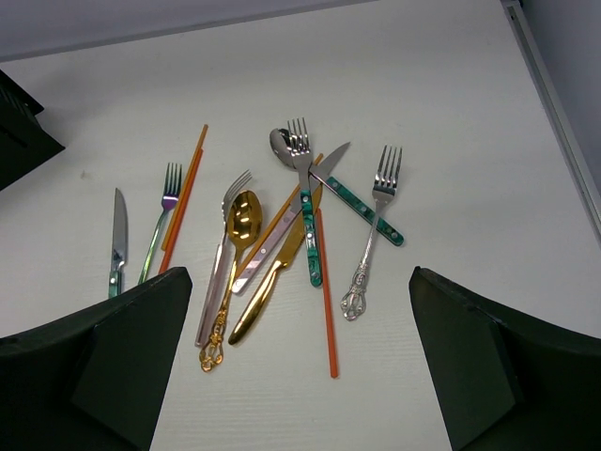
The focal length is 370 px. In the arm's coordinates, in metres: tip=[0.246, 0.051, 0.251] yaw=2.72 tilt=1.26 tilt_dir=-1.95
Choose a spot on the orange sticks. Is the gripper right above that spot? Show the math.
Orange sticks: pixel (185, 193)
Where the gripper would land: (332, 339)
Offset right in the picture ≈ -0.181 m
Offset up in the picture ≈ 0.182 m
Picture right, in the arm's axes = (cos(yaw), sin(yaw)) = (cos(2.72), sin(2.72)) = (-0.912, 0.409)
Picture up, in the arm's axes = (-sin(yaw), cos(yaw)) = (-0.409, -0.912)
Move = offset right × picture right + offset up × picture up = -0.181 × (-0.912, 0.409) + 0.182 × (-0.409, -0.912) = (0.091, -0.240) m
New position = tip + move = (0.246, 0.051) + (0.091, -0.240) = (0.337, -0.189) m
Distance to move = √(0.091² + (-0.240)²) = 0.257 m
Lined up (within 0.02 m)? 0.257 ≥ 0.02, so no
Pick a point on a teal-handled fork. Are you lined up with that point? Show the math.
Teal-handled fork: pixel (305, 211)
Where the gripper would land: (332, 339)
Offset right in the picture ≈ -0.026 m
Offset up in the picture ≈ 0.141 m
Picture right, in the arm's axes = (cos(yaw), sin(yaw)) = (cos(2.72), sin(2.72)) = (-0.912, 0.409)
Picture up, in the arm's axes = (-sin(yaw), cos(yaw)) = (-0.409, -0.912)
Move = offset right × picture right + offset up × picture up = -0.026 × (-0.912, 0.409) + 0.141 × (-0.409, -0.912) = (-0.034, -0.139) m
New position = tip + move = (0.246, 0.051) + (-0.034, -0.139) = (0.212, -0.088) m
Distance to move = √((-0.034)² + (-0.139)²) = 0.143 m
Lined up (within 0.02 m)? 0.143 ≥ 0.02, so no
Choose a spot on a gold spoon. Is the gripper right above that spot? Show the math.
Gold spoon: pixel (242, 219)
Where the gripper would land: (332, 339)
Offset right in the picture ≈ -0.097 m
Offset up in the picture ≈ 0.130 m
Picture right, in the arm's axes = (cos(yaw), sin(yaw)) = (cos(2.72), sin(2.72)) = (-0.912, 0.409)
Picture up, in the arm's axes = (-sin(yaw), cos(yaw)) = (-0.409, -0.912)
Move = offset right × picture right + offset up × picture up = -0.097 × (-0.912, 0.409) + 0.130 × (-0.409, -0.912) = (0.035, -0.158) m
New position = tip + move = (0.246, 0.051) + (0.035, -0.158) = (0.281, -0.107) m
Distance to move = √(0.035² + (-0.158)²) = 0.162 m
Lined up (within 0.02 m)? 0.162 ≥ 0.02, so no
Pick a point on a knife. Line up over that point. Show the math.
Knife: pixel (117, 236)
Where the gripper would land: (332, 339)
Offset right in the picture ≈ -0.265 m
Offset up in the picture ≈ 0.127 m
Picture right, in the arm's axes = (cos(yaw), sin(yaw)) = (cos(2.72), sin(2.72)) = (-0.912, 0.409)
Picture up, in the arm's axes = (-sin(yaw), cos(yaw)) = (-0.409, -0.912)
Move = offset right × picture right + offset up × picture up = -0.265 × (-0.912, 0.409) + 0.127 × (-0.409, -0.912) = (0.190, -0.224) m
New position = tip + move = (0.246, 0.051) + (0.190, -0.224) = (0.436, -0.173) m
Distance to move = √(0.190² + (-0.224)²) = 0.294 m
Lined up already (within 0.02 m)? 0.294 ≥ 0.02, so no
